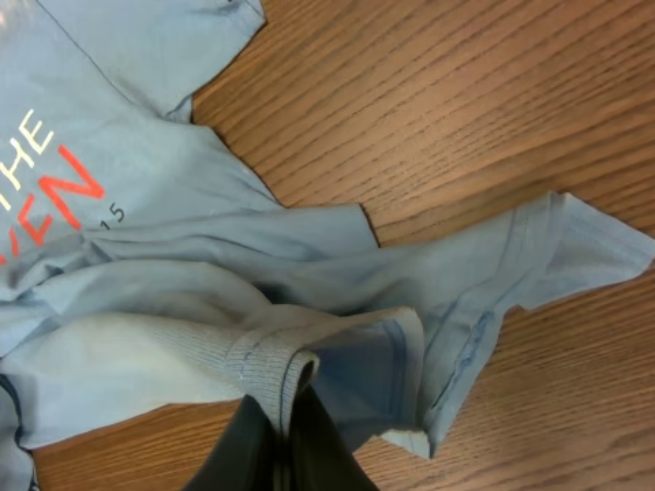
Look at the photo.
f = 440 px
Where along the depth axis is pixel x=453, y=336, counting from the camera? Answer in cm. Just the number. 25.8
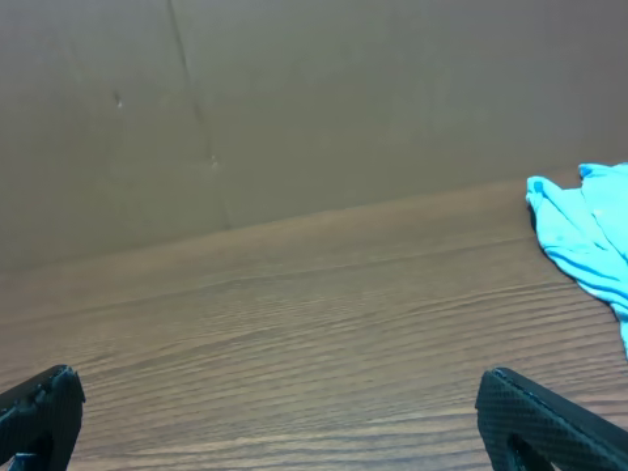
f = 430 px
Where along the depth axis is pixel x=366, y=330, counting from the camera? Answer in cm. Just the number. 38.5
